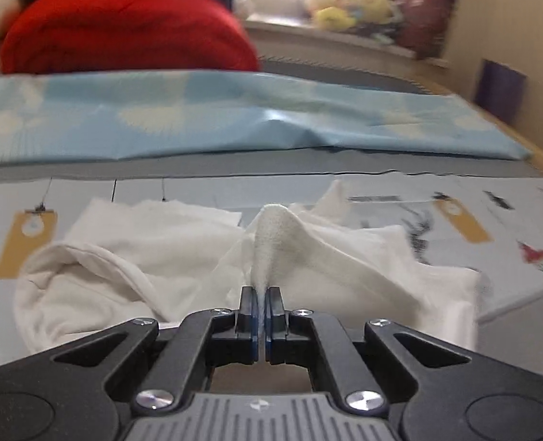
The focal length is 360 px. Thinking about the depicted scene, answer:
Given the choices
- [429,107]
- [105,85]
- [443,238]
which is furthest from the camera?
[429,107]

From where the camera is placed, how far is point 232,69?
710mm

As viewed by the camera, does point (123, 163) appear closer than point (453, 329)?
No

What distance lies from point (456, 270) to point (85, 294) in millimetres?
408

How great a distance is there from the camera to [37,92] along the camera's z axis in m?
0.569

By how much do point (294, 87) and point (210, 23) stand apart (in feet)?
0.771

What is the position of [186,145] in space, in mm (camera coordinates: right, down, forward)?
(-137, -120, 560)

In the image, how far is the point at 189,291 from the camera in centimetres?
31.2

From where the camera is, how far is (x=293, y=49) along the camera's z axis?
1219 millimetres

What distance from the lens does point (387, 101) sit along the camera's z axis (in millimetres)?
886

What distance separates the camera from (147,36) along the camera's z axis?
0.606 metres

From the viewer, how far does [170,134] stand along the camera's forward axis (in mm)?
568

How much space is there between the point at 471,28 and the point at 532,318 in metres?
1.407

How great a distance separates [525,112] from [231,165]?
53.66 inches

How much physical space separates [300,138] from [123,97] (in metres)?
0.352

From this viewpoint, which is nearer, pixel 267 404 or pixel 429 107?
pixel 267 404

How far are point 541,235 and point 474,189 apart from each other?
170mm

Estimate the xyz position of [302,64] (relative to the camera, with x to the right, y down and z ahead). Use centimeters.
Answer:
(11.6, -56.5, 121.6)

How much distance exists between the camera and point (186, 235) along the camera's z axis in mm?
343

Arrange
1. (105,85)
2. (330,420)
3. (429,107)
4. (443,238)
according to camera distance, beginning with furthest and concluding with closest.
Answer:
(429,107) → (105,85) → (443,238) → (330,420)

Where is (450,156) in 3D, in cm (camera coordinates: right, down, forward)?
(41.9, -14.6, 75.4)

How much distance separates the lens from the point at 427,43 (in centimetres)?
128.7
